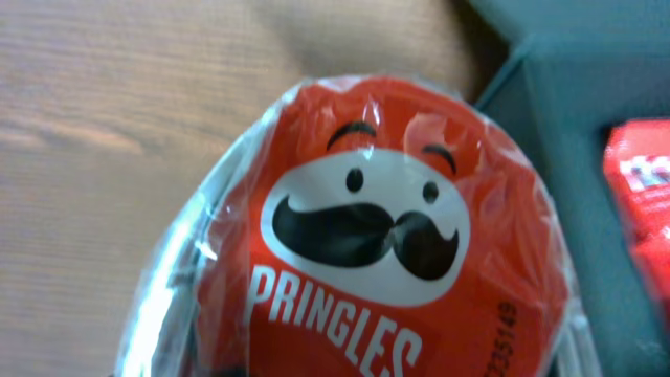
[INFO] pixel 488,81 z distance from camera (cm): 23.0
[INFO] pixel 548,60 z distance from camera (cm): 14.7
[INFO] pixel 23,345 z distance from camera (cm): 17.4
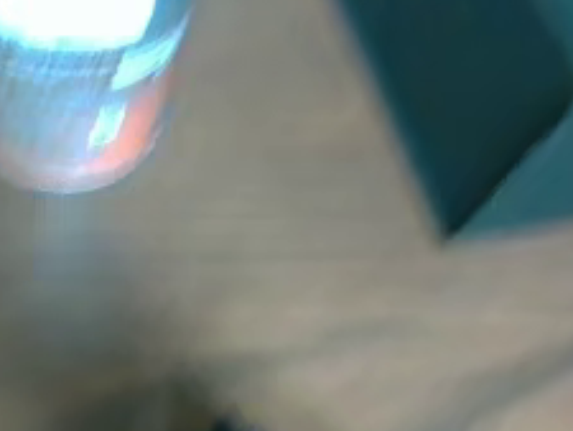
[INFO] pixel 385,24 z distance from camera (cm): 29.5
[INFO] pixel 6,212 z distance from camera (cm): 24.3
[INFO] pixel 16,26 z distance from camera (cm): 19.6
